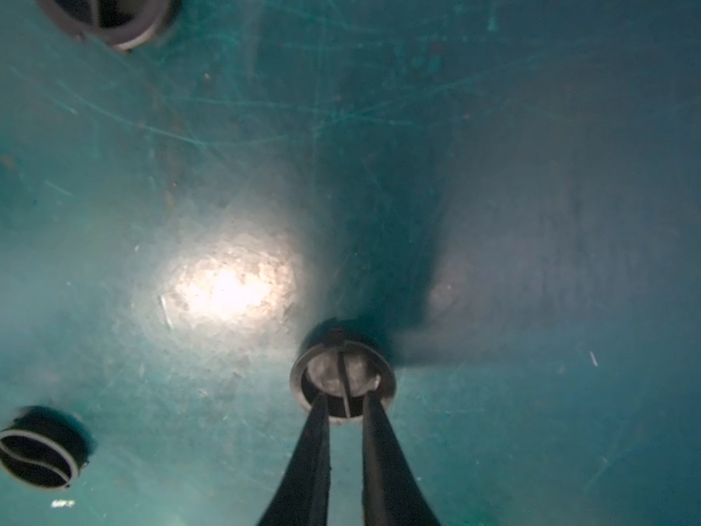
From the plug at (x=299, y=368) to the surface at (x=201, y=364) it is 4cm.
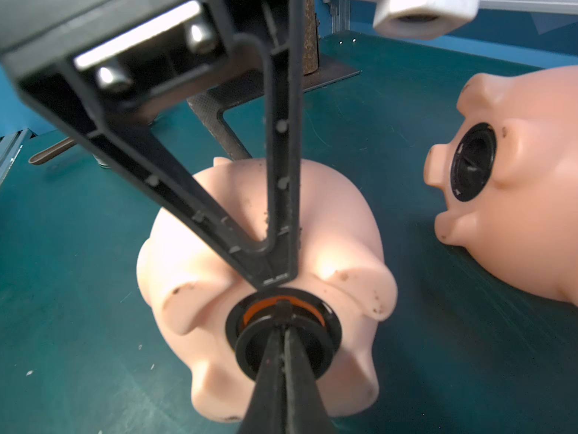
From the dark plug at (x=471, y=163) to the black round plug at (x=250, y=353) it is 16cm.
